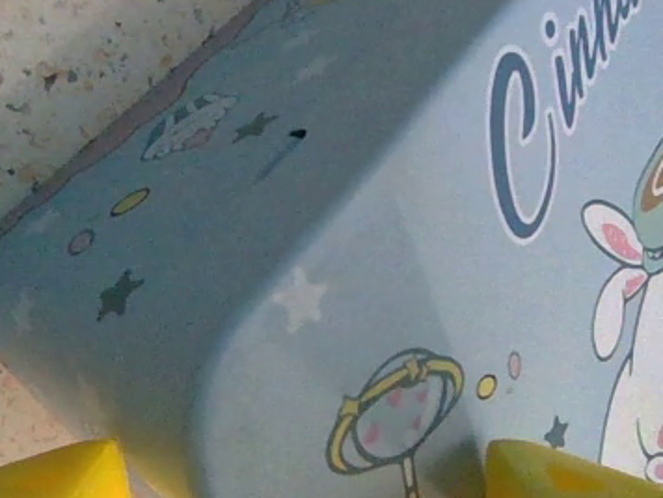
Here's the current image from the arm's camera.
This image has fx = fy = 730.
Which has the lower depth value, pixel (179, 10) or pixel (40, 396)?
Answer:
Pixel (40, 396)
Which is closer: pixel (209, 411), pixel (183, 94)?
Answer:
Pixel (209, 411)
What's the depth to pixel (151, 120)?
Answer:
121 millimeters
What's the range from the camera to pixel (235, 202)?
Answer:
81 millimeters
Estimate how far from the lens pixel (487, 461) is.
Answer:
92 millimeters
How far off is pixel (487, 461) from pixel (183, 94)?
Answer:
75 millimeters
